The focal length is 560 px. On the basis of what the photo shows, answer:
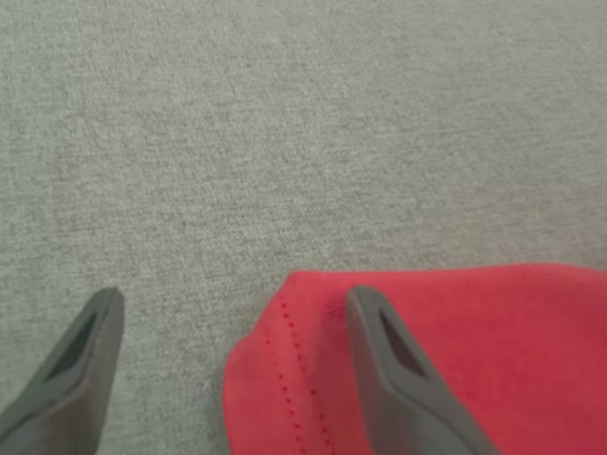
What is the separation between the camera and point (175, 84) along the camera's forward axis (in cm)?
16.8

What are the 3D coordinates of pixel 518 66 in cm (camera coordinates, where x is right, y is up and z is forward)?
(8.0, 6.0, 22.8)

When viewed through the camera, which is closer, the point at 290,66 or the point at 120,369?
the point at 120,369

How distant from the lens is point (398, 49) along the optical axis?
0.21 m

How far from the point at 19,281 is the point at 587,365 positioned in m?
0.13

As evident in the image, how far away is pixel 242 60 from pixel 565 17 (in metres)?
0.17

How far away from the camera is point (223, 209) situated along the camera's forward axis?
0.14m

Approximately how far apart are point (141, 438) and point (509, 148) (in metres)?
0.15

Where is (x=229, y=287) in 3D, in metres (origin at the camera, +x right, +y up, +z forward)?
(-0.017, -0.014, 0.128)

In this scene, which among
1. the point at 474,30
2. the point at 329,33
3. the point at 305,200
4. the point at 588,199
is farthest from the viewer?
the point at 474,30

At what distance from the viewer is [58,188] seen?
132 mm

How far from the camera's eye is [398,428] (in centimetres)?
8.4

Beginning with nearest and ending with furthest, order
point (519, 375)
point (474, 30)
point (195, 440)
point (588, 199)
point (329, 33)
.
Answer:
1. point (195, 440)
2. point (519, 375)
3. point (588, 199)
4. point (329, 33)
5. point (474, 30)

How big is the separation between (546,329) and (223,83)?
0.11 meters

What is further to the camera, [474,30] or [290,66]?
[474,30]

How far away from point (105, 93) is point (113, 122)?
0.01 meters

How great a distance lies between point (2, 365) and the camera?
0.332 ft

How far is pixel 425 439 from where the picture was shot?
0.257 feet

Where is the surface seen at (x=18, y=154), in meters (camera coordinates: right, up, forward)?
(-0.072, 0.019, 0.135)

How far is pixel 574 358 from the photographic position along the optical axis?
132 mm

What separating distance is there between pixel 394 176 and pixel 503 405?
0.07 m

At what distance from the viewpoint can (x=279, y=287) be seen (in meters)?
0.13

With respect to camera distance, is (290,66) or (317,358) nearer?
(317,358)
